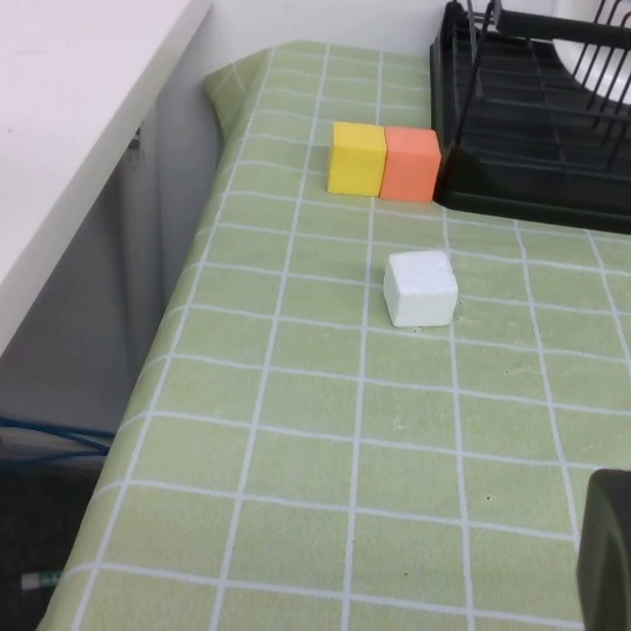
For the rack and the white block, whose distance to the camera is larger?

The rack is deeper.

I'm wondering whether the white block is less wide than 0.1 metres.

yes

